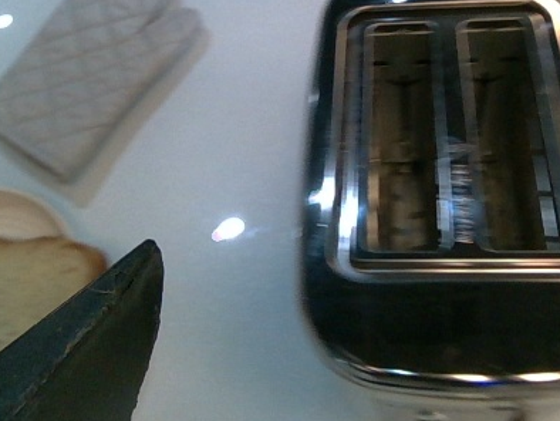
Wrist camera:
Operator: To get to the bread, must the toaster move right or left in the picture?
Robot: left
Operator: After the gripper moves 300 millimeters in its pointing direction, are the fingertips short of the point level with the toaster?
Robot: no
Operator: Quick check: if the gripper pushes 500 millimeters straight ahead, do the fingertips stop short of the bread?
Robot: no
